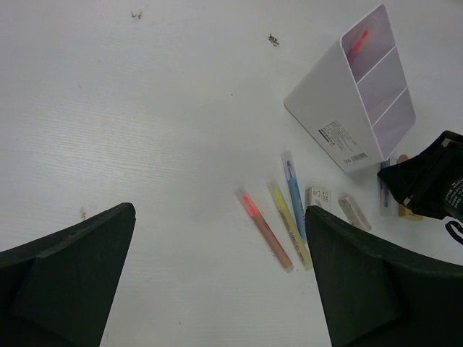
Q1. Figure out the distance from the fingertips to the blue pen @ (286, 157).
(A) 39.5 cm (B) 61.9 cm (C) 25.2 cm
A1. (C)

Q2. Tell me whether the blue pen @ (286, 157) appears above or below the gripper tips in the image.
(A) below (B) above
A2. (B)

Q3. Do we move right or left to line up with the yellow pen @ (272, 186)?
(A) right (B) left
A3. (A)

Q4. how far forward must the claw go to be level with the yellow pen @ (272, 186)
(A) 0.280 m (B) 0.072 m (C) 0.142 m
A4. (C)

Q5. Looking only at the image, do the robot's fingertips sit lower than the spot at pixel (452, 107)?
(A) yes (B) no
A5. (A)

